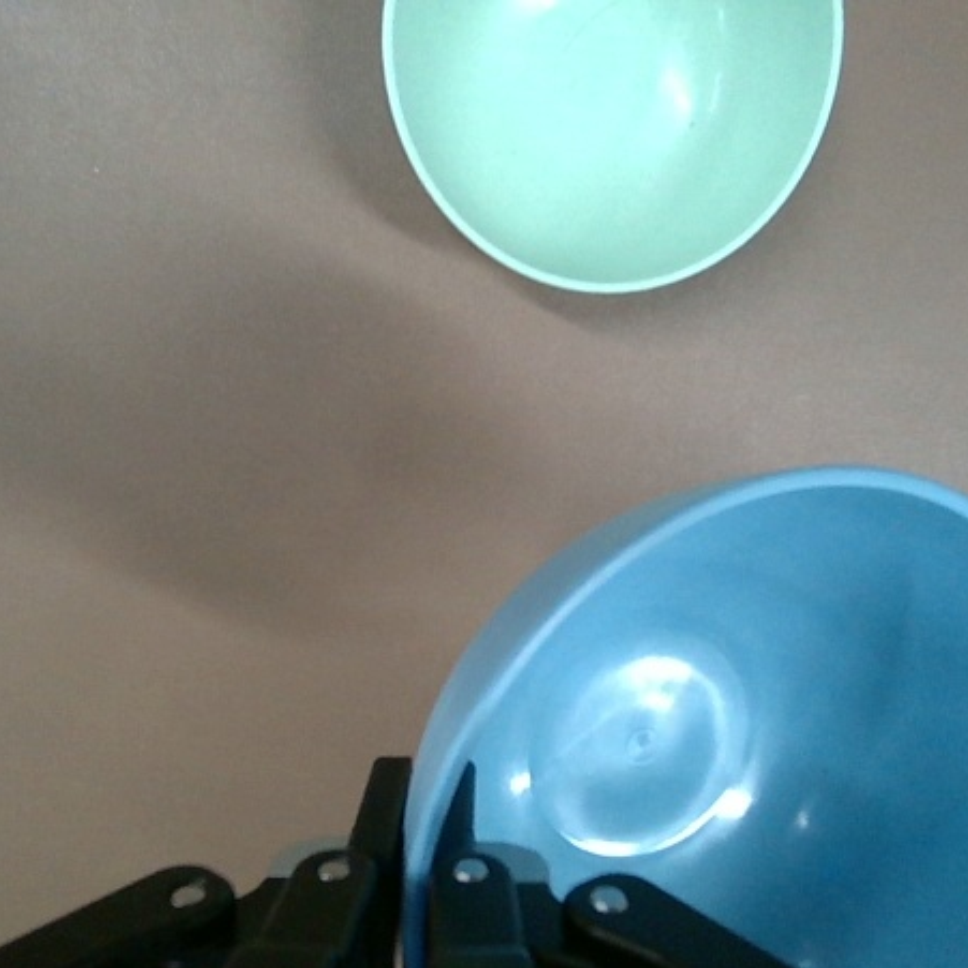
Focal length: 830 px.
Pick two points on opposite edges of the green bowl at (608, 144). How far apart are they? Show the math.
True size ≈ 12.5 cm
Opposite edges: (404, 145), (814, 145)
Apparent size = 814 - 404 = 410 px
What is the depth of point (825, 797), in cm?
19.1
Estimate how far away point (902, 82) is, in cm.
29.9
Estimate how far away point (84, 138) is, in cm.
27.8
